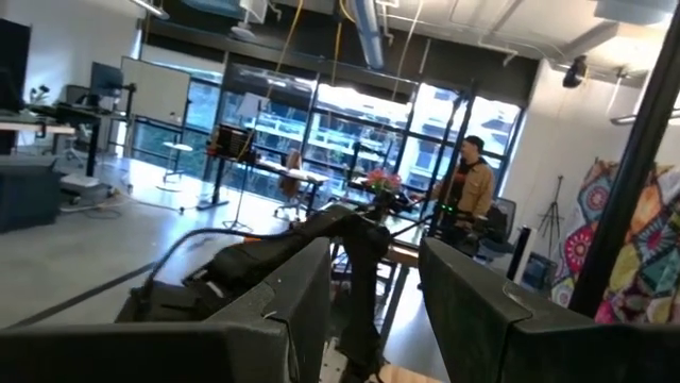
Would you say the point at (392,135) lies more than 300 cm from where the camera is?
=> Yes
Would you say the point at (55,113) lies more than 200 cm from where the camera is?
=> Yes
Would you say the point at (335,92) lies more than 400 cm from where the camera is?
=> Yes
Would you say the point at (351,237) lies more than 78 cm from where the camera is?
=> No
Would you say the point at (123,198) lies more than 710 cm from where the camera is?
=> No
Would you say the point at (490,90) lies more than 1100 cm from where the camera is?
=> No
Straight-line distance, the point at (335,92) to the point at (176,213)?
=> That's roughly 281 cm.
